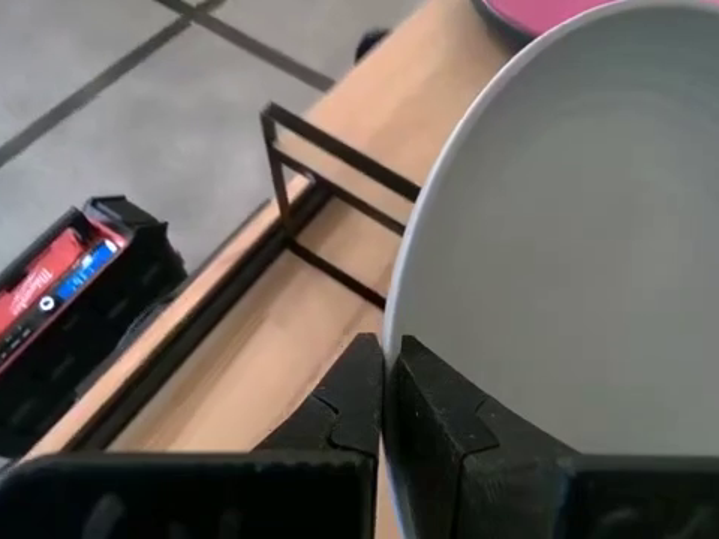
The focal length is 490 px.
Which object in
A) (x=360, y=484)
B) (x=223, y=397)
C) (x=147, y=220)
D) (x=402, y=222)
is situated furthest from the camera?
(x=147, y=220)

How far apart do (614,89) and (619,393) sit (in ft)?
0.298

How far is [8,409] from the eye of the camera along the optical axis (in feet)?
2.878

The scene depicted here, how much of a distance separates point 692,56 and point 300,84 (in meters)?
1.745

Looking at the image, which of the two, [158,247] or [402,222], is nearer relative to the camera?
[402,222]

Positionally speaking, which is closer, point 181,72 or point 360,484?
point 360,484

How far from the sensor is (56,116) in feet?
5.346

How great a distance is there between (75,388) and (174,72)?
1.230 m

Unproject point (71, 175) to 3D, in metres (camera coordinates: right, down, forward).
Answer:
(-0.920, -0.298, 1.514)

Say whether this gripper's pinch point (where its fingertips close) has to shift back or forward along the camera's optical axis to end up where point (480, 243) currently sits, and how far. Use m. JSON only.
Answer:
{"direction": "forward", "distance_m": 0.018}

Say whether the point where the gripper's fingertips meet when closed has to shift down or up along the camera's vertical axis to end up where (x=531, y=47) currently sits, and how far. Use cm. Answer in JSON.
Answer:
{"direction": "up", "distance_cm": 7.3}

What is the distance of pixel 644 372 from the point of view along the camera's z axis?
0.155 meters

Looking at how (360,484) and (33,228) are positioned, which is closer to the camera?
(360,484)

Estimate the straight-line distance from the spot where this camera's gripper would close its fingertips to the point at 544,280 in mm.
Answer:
58

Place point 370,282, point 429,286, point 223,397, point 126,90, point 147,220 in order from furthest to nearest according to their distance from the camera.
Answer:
point 126,90, point 147,220, point 370,282, point 223,397, point 429,286

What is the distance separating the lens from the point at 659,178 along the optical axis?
0.149m

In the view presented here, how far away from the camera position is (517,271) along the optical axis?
0.136 m

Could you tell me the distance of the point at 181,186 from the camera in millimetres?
1514

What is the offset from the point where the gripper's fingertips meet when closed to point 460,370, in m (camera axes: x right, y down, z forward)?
(0.019, 0.006, 0.017)

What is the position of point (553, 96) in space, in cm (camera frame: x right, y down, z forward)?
(5.0, -4.5, 12.8)

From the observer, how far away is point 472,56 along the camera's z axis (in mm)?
365

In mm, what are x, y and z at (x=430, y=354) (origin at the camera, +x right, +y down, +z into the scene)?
(14, 16, 93)

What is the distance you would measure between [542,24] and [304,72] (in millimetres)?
1557

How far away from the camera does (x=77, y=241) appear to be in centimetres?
94.1

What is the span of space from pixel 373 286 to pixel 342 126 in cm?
15.6

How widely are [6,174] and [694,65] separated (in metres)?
1.847

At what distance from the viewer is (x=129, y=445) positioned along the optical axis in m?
0.361
